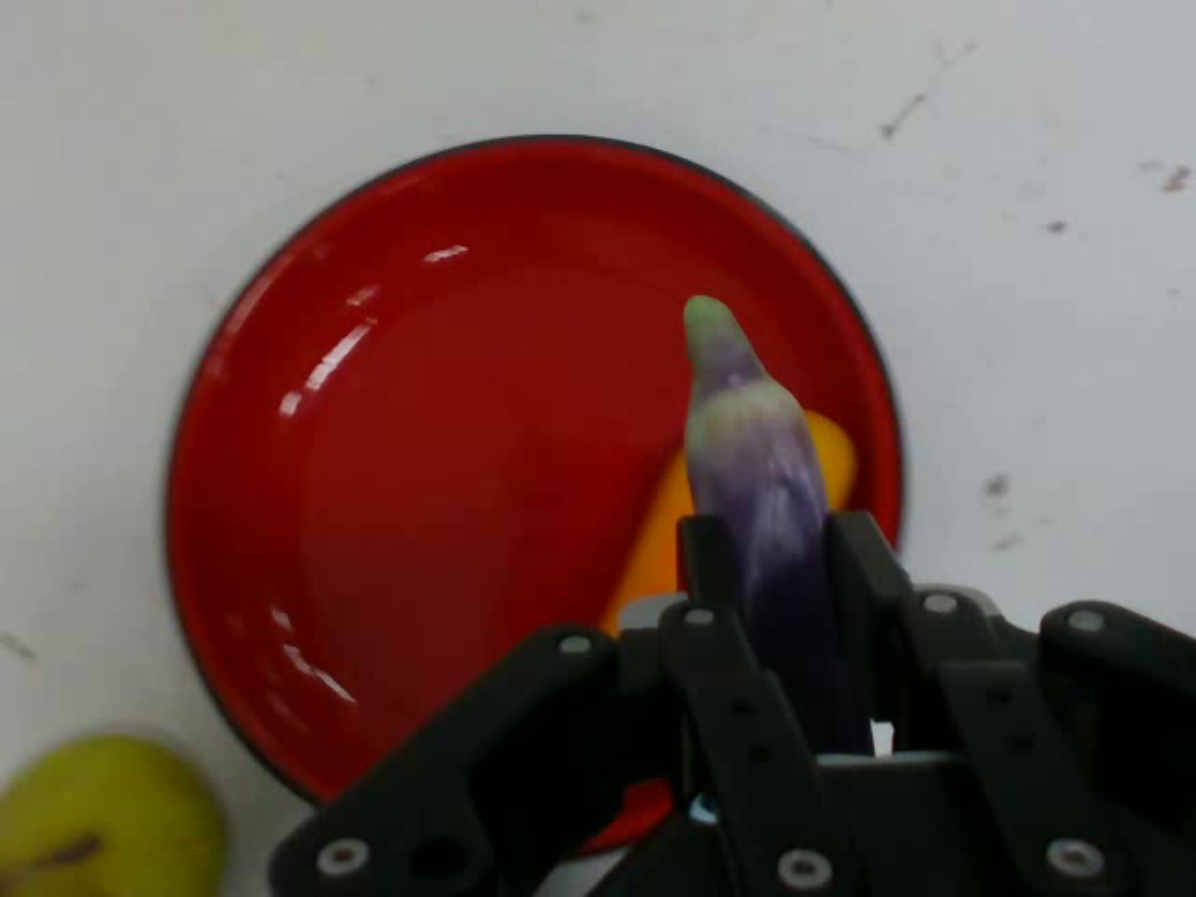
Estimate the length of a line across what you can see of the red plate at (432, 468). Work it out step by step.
Actual size ≈ 22.7 cm
Edges: (170, 572), (829, 269)
Size in the image = √((829 - 170)² + (572 - 269)²) = 725 px
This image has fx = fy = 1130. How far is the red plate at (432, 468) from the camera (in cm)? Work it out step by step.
Depth = focal length · actual size / size in the image = 1130 · 22.7 / 725 = 35.4 cm
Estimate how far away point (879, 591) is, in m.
0.159
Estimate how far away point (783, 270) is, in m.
0.362
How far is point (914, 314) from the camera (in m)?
0.384
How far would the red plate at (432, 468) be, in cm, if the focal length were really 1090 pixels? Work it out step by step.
Depth = focal length · actual size / size in the image = 1090 · 22.7 / 725 = 34.1 cm
